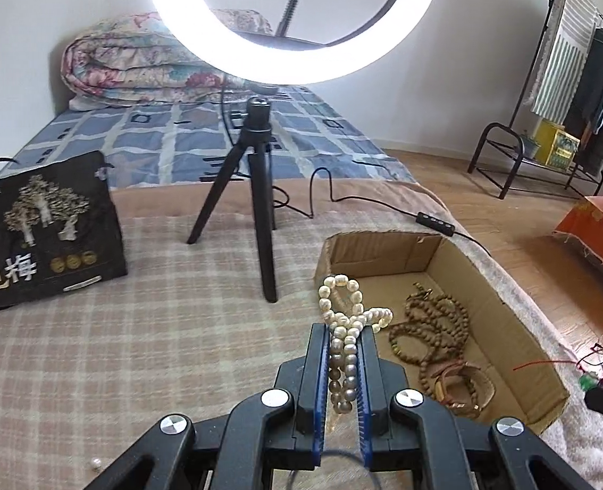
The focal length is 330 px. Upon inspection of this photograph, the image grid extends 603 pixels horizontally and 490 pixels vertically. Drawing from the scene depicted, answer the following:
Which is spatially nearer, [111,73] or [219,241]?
[219,241]

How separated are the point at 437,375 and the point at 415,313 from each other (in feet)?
0.309

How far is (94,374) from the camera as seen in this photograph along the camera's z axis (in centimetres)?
23.4

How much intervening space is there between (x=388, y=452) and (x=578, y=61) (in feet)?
7.794

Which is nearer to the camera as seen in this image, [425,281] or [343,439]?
[343,439]

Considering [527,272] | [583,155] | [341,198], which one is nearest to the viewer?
[341,198]

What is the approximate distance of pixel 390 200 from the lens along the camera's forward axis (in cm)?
57.1

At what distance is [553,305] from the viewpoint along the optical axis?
919mm

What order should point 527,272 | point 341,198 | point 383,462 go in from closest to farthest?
point 383,462
point 341,198
point 527,272

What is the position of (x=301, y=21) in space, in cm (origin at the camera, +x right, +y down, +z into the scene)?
(-2.9, -104.8, 128.6)

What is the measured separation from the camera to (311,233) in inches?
17.84

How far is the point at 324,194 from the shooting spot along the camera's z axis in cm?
54.8

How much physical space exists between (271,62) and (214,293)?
0.233 metres

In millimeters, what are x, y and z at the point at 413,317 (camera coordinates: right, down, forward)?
(119, 78, 332)

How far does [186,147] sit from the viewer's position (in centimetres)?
67.6

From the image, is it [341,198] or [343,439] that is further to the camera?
[341,198]

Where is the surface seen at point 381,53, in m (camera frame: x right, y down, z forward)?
(0.071, -0.184, 0.270)

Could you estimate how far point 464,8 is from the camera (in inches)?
52.89

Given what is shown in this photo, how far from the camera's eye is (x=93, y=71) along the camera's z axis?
760 mm

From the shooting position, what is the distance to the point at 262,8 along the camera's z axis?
1.201m

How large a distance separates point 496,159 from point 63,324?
2486mm

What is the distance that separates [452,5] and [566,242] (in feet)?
4.756

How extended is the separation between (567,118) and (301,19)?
1.887 m
